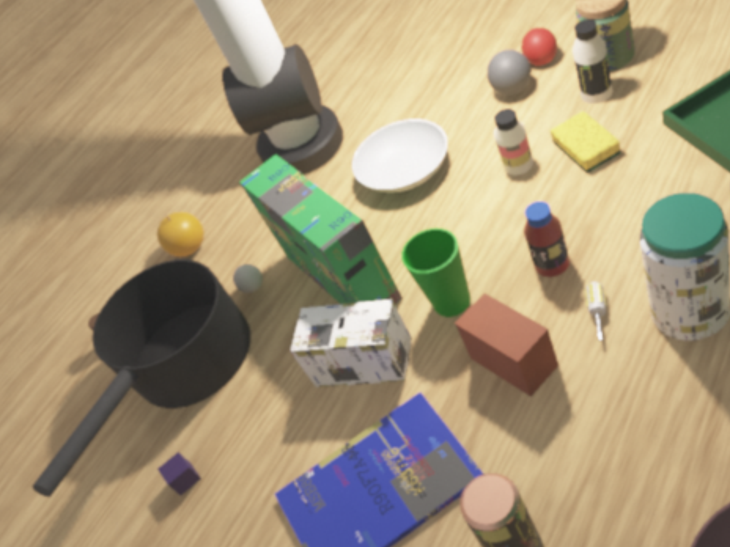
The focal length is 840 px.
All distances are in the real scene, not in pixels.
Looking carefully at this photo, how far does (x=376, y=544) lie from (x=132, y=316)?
0.485 m

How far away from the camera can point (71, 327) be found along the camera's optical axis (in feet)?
4.153

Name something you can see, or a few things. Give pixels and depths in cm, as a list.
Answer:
- bottle (592,63): 114.1 cm
- jar (686,264): 79.7 cm

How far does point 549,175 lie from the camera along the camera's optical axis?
1131mm

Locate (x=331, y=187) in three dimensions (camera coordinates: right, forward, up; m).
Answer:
(-0.048, 1.271, 0.127)

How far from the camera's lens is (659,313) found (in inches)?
34.74

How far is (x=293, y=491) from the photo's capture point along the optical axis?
942 millimetres

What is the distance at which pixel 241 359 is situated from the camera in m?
1.100

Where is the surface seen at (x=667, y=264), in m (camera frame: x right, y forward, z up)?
(0.298, 0.806, 0.009)

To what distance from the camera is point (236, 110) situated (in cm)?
124.2

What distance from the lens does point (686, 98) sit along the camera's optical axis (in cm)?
110.2

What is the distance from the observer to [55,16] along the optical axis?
196.9 cm
